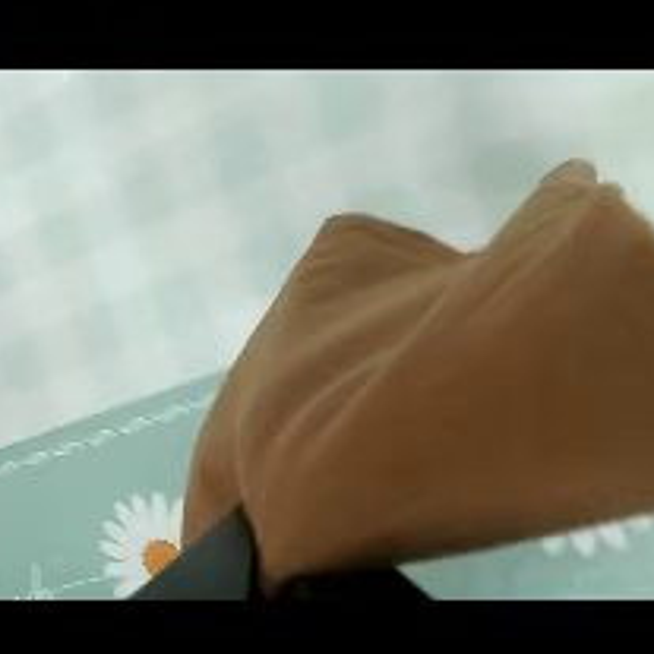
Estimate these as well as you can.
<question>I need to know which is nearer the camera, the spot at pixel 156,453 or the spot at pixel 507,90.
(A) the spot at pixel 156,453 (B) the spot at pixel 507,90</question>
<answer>(B) the spot at pixel 507,90</answer>
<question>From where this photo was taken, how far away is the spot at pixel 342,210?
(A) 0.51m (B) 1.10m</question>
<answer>(A) 0.51m</answer>
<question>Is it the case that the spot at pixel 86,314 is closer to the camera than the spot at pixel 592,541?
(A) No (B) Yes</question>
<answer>(A) No</answer>
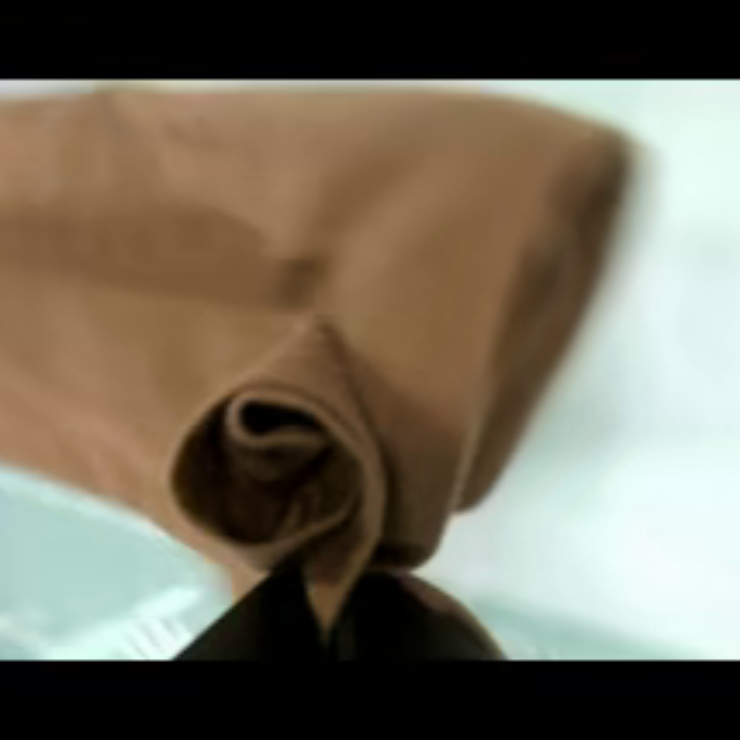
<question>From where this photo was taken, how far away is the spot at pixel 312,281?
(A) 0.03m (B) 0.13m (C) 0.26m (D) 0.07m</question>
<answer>(C) 0.26m</answer>
